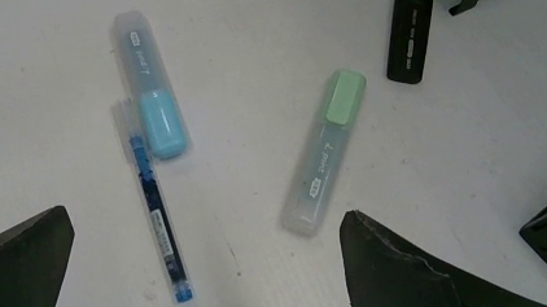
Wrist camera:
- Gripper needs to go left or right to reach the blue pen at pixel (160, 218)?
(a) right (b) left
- (b) left
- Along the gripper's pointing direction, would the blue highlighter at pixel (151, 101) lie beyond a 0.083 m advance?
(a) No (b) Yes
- (b) Yes
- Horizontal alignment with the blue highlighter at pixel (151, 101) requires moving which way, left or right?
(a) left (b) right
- (a) left
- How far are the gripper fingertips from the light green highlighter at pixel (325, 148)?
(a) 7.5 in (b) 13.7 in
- (a) 7.5 in
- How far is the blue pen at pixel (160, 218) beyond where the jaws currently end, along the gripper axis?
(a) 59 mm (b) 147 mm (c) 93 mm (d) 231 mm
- (c) 93 mm
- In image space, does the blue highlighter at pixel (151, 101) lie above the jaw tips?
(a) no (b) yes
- (b) yes
